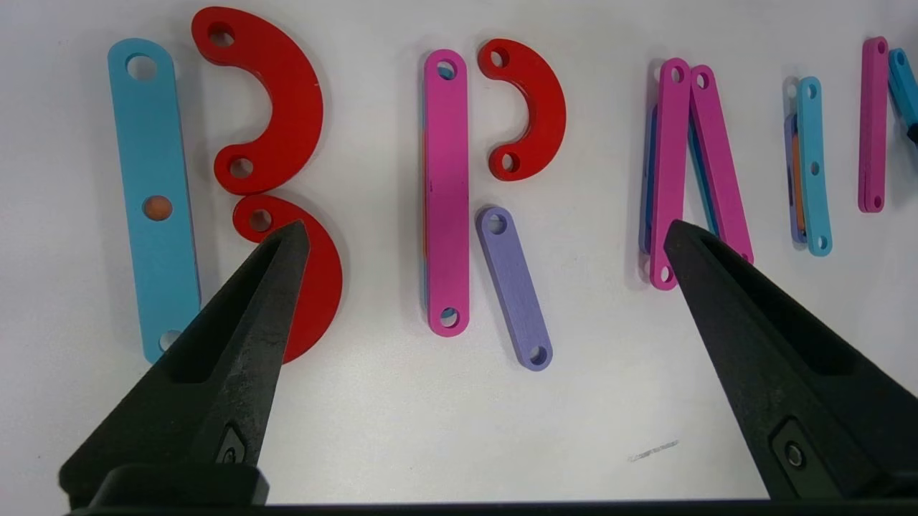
> If the image were rotated 90 degrees clockwise, would the pink strip at (446, 193) be below or above the light-blue strip at (152, 193)?
A: below
B: above
A
> Would moving the light-blue strip at (152, 193) rightward in the camera view bring it horizontally closer to the pink strip at (446, 193)?
A: yes
B: no
A
> If y grows downward from the top of the photo, does the pink strip at (446, 193) have a smaller y than the purple strip at (516, 287)?
A: yes
B: no
A
